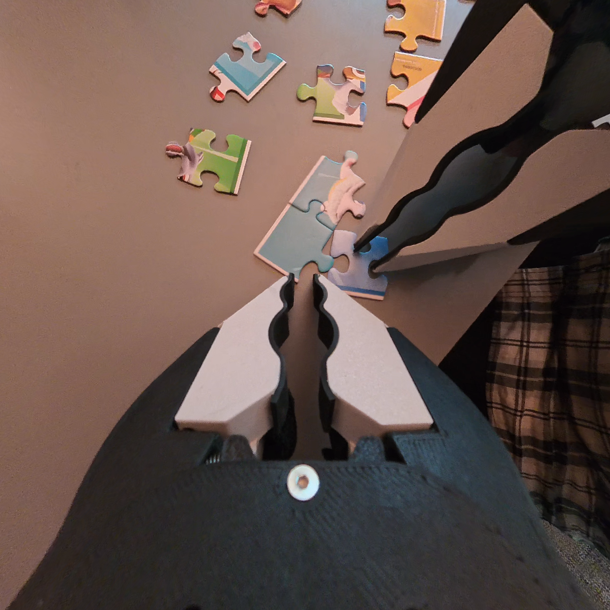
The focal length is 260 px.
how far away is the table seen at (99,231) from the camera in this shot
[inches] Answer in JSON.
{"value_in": 6.0}
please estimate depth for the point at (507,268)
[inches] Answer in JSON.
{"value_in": 6.3}
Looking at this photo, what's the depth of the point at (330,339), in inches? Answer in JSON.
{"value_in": 4.0}
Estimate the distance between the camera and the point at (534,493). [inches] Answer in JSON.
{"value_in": 11.0}
